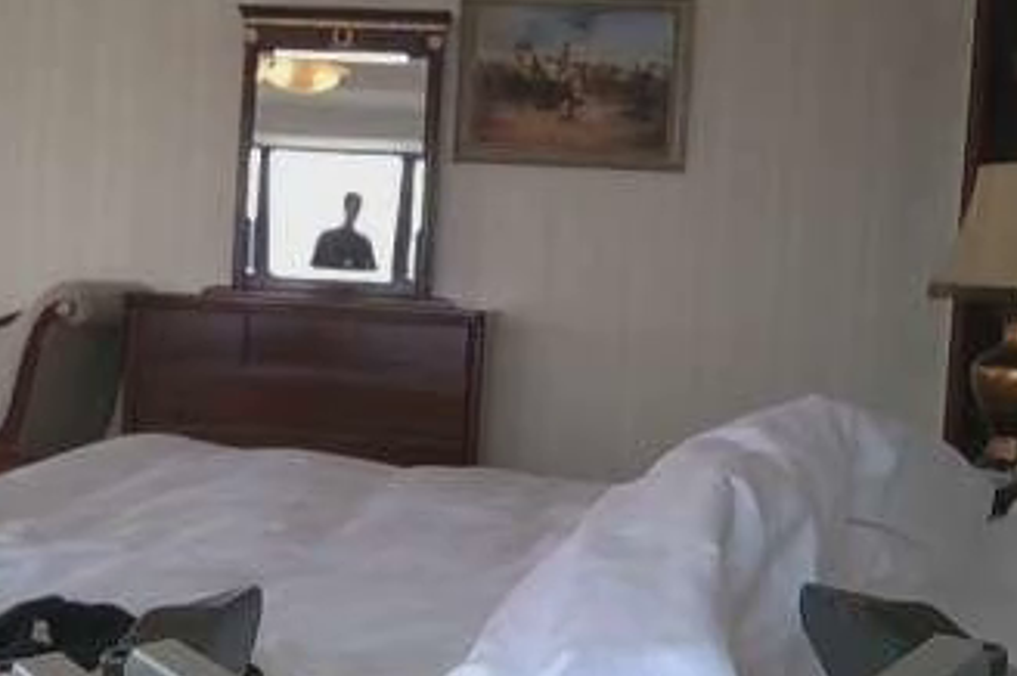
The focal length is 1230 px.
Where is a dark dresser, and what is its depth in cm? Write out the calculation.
Pixel: (361, 376)
Opposite edges: (125, 365), (477, 386)
Apparent size = sqrt((477 - 125)^2 + (386 - 365)^2) = 353 px
Actual size: about 111.6 cm
Distance = focal length * actual size / apparent size = 1230 * 111.6 / 353 = 388.9 cm
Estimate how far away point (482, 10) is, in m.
4.181
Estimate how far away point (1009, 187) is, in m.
2.790
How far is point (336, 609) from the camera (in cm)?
128.6
